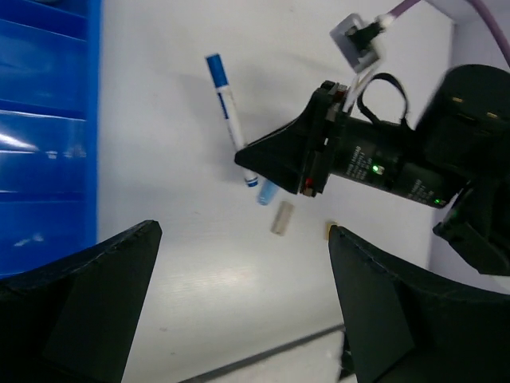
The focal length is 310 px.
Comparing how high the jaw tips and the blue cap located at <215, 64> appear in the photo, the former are lower.
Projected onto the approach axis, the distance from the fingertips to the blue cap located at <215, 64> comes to 21 cm.
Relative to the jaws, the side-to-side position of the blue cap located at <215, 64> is 3 cm to the left.
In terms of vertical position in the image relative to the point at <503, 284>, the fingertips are further up.
